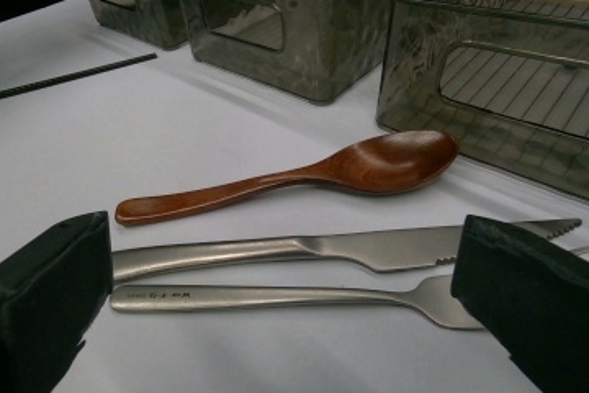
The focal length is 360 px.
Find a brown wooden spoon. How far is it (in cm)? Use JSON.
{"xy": [267, 185], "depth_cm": 18.9}
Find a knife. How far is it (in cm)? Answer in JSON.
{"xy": [308, 249], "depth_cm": 16.3}
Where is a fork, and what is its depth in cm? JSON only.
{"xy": [267, 297], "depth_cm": 15.2}
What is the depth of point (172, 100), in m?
0.279
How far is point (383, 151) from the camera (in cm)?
18.6
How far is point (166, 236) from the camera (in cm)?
18.5
